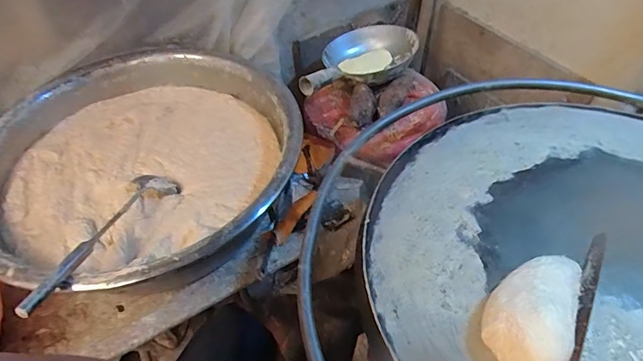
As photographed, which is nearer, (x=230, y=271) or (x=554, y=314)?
(x=554, y=314)

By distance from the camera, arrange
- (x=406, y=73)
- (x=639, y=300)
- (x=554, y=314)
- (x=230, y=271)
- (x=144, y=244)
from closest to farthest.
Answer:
(x=554, y=314)
(x=639, y=300)
(x=144, y=244)
(x=230, y=271)
(x=406, y=73)

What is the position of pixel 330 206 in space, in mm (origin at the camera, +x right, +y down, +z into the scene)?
(18, 53, 911)

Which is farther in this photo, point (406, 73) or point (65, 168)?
point (406, 73)

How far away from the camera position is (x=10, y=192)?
83.8cm

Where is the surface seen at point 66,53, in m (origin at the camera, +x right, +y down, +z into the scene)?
(-0.578, -0.289, 1.012)

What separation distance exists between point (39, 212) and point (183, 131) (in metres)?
0.31

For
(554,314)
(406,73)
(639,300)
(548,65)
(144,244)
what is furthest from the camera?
(548,65)

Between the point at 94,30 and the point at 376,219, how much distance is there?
78.3 centimetres

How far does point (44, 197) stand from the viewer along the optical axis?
829 millimetres

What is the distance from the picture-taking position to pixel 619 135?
28.41 inches

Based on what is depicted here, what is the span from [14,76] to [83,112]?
186 mm

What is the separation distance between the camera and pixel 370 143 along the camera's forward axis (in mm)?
959

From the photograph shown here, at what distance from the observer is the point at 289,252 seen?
0.85 m

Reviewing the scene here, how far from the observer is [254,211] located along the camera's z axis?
27.31 inches

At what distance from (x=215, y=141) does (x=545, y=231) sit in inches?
25.02

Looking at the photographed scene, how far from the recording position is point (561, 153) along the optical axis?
700 millimetres

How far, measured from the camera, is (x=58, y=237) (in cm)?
77.1

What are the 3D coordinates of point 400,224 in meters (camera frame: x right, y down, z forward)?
(0.110, 0.062, 0.623)

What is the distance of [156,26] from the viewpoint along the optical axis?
40.05 inches

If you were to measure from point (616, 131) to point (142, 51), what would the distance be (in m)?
0.98

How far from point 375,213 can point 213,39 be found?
0.68 meters

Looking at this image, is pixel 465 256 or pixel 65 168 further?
pixel 65 168
